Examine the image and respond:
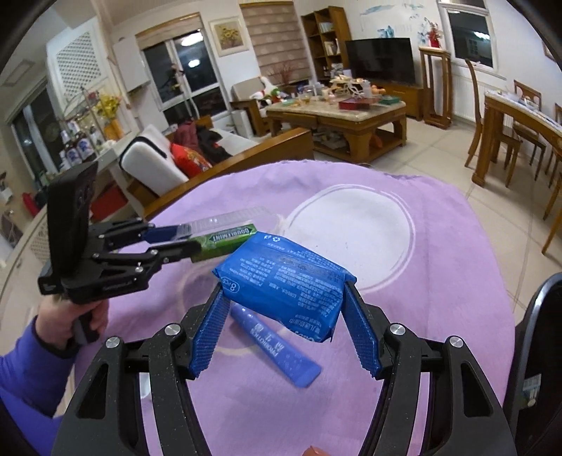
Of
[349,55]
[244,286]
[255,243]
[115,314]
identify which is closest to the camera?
[244,286]

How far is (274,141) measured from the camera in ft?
3.053

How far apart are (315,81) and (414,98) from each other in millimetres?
2034

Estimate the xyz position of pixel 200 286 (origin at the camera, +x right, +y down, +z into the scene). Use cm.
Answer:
(-9.7, 6.1, 24.1)

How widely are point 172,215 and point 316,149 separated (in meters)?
1.788

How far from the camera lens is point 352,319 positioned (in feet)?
0.313

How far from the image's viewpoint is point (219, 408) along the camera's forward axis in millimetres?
134

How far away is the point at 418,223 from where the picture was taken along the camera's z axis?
0.213 m

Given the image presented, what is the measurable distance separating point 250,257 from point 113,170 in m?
1.075

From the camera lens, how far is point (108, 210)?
35.58 inches

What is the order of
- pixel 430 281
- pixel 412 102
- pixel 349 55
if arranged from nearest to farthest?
pixel 430 281
pixel 412 102
pixel 349 55

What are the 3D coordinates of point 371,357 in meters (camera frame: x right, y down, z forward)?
(0.033, 0.046, 0.067)

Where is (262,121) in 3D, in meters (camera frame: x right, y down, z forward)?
(-0.253, -1.468, 2.541)

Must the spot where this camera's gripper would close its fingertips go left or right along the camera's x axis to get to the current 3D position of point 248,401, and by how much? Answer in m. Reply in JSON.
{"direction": "left", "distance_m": 0.028}

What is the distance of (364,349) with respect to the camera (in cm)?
7.6

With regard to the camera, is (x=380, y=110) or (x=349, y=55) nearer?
(x=380, y=110)

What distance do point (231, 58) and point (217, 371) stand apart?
3.739 metres

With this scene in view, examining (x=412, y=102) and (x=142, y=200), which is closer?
(x=142, y=200)

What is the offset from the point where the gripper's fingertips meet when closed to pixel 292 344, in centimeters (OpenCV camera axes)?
(0.7, 5.8, 4.0)

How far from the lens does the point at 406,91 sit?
2.050 m

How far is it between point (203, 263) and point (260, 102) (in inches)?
113.18

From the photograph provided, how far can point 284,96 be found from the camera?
2556 mm

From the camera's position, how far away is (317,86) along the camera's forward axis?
6.486 feet

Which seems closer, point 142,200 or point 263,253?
point 263,253

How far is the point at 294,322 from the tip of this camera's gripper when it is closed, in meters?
0.029

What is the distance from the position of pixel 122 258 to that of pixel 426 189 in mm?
375

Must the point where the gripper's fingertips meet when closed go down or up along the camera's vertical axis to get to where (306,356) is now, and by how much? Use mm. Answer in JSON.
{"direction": "down", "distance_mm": 63}
